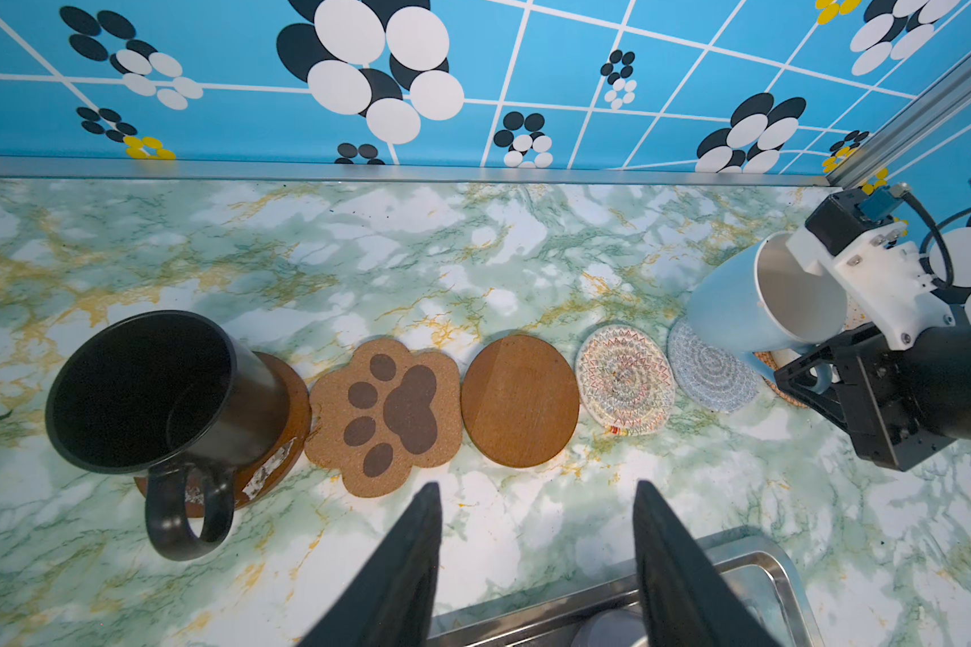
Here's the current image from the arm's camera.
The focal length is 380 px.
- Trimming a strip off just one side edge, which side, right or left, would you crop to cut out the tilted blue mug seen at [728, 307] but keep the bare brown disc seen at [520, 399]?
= right
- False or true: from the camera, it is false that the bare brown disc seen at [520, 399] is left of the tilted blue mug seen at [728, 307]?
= false
